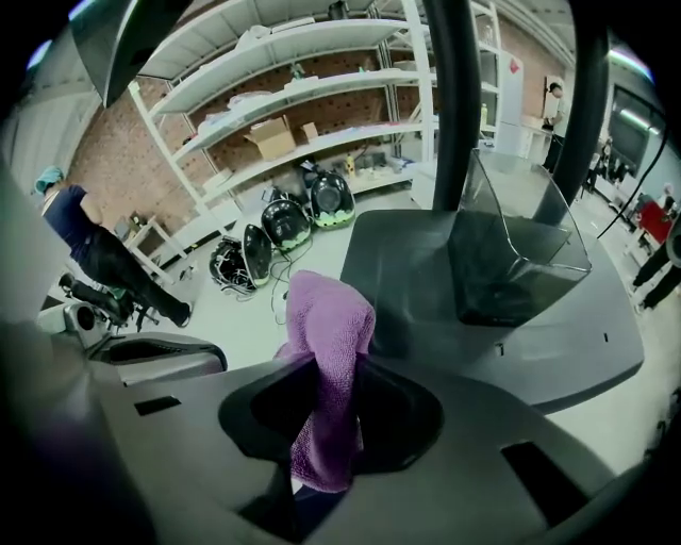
Of the spot at pixel (404, 129) and the purple cloth at (333, 341), nearest the camera position is the purple cloth at (333, 341).
Straight-line distance, the spot at pixel (434, 341) to the spot at pixel (404, 129): 60.8 inches.
The spot at pixel (404, 377) sits 2.5 inches from the camera.
In terms of distance to the camera, between the spot at pixel (306, 228) and the spot at pixel (434, 341) the larger belongs to the spot at pixel (306, 228).
The 3D distance between the spot at pixel (283, 281) and the purple cloth at (333, 341) comes to 41.3 inches.
From the viewpoint of this photo, the spot at pixel (393, 199) is 55.0 inches away.
The z-distance from the camera to the spot at pixel (283, 281) is 42.2 inches.
The spot at pixel (238, 312) appears at a camera distance of 39.4 inches.
